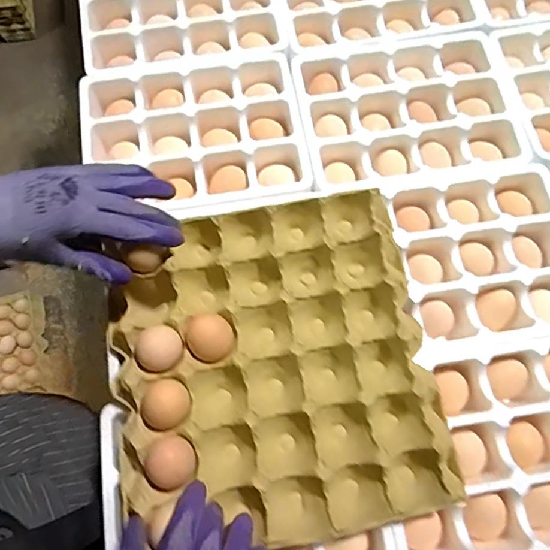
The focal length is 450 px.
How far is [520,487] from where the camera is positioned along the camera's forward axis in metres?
0.405

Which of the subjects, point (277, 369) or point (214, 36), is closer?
point (277, 369)

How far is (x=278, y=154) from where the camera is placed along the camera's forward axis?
54.2cm

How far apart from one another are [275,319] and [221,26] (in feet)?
1.267

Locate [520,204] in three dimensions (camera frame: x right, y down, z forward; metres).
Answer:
(0.281, -0.081, 0.519)

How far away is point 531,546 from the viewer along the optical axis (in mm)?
392

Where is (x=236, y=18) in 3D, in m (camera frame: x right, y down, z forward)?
(-0.049, -0.325, 0.574)

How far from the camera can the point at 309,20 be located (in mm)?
573

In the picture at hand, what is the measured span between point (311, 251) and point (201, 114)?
218mm

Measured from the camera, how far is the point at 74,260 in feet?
1.184

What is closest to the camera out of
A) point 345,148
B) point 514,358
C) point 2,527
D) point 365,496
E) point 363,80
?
point 2,527

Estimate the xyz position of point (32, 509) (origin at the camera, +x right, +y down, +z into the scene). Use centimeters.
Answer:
(-21.9, 21.1, 40.8)

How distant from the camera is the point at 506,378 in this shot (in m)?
0.473

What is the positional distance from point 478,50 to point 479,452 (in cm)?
46.9

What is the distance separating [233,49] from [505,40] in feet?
1.114

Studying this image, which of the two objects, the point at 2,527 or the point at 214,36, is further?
the point at 214,36

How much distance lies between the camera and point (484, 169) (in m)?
0.505

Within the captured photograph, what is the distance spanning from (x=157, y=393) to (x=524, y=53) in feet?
1.946

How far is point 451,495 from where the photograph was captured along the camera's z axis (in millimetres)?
364

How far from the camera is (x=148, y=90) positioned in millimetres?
546

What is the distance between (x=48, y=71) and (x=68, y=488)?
151.2cm

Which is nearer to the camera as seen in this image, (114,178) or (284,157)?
(114,178)

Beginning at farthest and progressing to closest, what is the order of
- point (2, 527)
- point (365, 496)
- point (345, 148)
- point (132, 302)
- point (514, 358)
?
point (345, 148)
point (514, 358)
point (132, 302)
point (365, 496)
point (2, 527)
